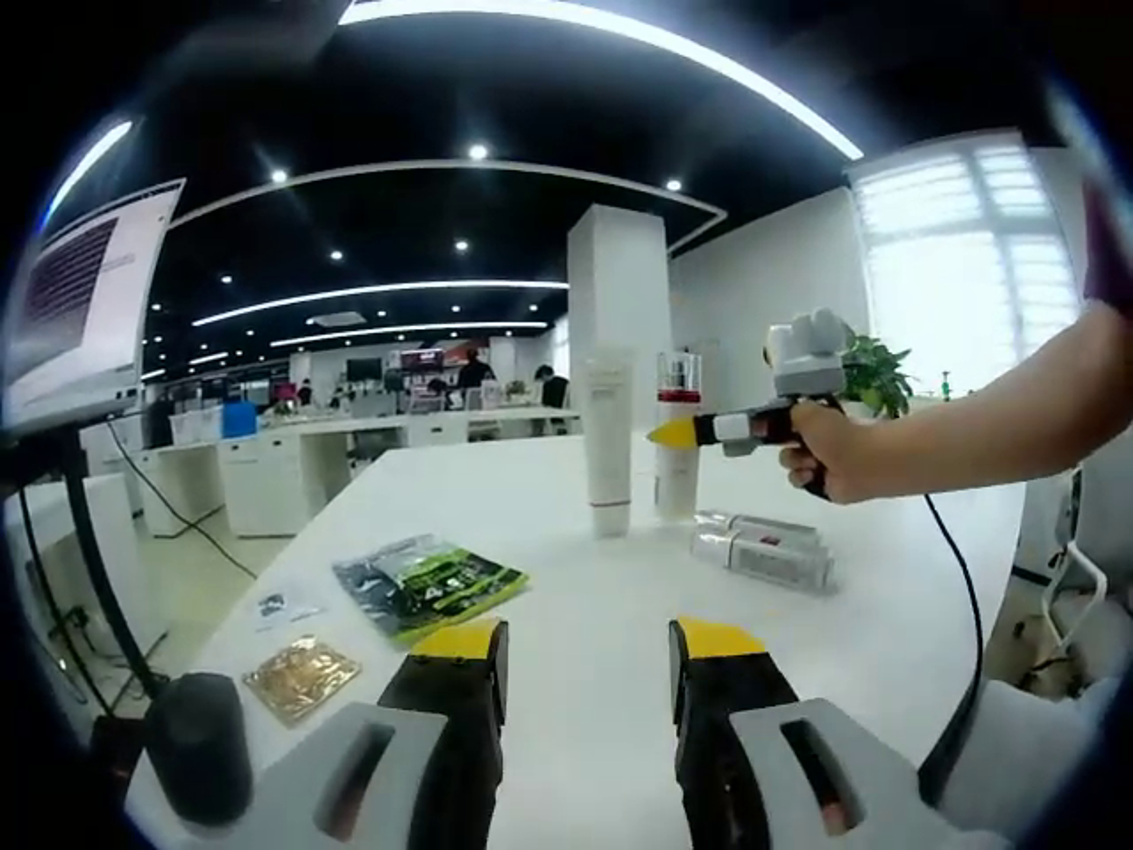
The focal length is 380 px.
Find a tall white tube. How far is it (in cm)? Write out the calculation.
Pixel: (608, 372)
Edge pixels: (585, 441), (629, 441)
Apparent size = 629 - 585 = 44 px
Actual size ~ 4.2 cm
Distance from the camera = focal length * actual size / apparent size = 380 * 4.2 / 44 = 36.3 cm
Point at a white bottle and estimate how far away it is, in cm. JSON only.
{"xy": [678, 367], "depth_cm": 34.5}
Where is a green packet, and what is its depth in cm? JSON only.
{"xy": [418, 585], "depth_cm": 25.6}
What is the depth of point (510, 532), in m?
0.382
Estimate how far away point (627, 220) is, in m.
2.779
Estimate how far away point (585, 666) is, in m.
0.177
